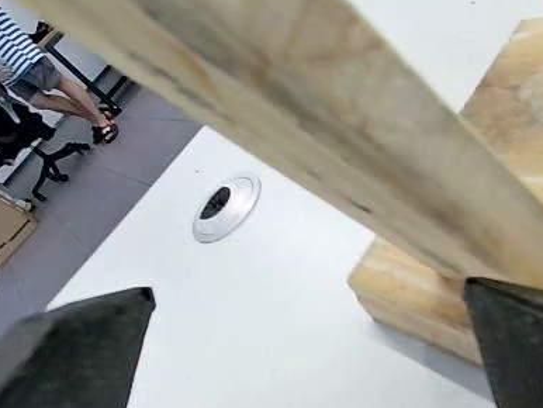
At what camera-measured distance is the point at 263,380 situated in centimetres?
19.1

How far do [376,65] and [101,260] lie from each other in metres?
0.356

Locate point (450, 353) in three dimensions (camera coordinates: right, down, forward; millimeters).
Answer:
(66, 55, 149)

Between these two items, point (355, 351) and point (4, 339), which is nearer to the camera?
point (4, 339)

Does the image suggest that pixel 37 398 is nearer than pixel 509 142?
Yes

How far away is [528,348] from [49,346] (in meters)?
0.076

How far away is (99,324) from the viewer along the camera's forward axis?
0.073 meters

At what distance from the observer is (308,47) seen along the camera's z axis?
7.8 cm

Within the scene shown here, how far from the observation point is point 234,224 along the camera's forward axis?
296mm

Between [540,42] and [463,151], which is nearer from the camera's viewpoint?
[463,151]

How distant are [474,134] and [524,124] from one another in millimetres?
100

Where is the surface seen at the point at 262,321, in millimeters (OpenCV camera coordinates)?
(-5, 62, 219)

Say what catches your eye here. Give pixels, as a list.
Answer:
- cable grommet (225,204)

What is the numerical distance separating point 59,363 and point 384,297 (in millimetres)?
123

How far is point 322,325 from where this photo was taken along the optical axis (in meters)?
0.194

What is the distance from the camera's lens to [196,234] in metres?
0.316

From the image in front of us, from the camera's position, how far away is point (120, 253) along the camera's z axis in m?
0.371

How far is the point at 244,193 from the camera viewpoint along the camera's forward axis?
12.53 inches
